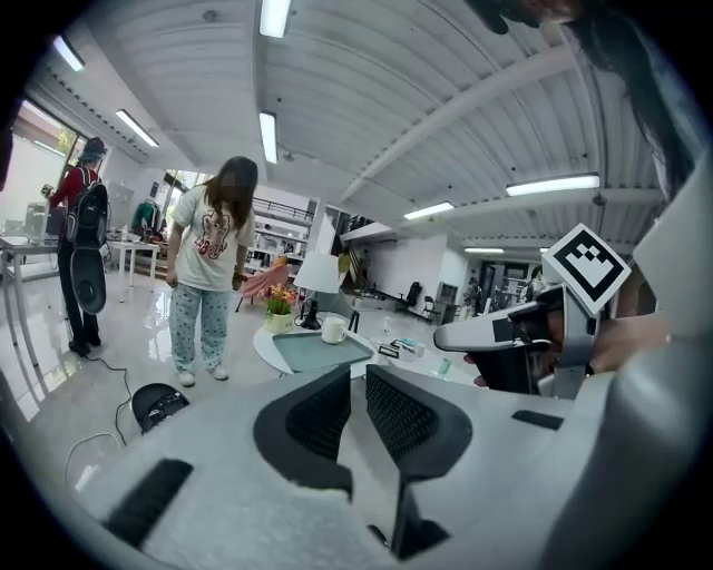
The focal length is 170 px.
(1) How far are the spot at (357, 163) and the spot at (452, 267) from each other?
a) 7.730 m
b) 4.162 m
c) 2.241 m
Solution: b) 4.162 m
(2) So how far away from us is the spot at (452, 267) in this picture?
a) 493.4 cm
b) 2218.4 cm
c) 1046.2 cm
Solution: a) 493.4 cm
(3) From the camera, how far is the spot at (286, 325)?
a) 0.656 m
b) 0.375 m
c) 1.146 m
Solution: a) 0.656 m
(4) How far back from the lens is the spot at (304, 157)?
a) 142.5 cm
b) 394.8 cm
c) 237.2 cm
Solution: c) 237.2 cm
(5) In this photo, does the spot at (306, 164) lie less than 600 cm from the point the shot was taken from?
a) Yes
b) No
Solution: a) Yes
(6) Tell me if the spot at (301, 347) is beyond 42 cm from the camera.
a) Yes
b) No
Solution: a) Yes
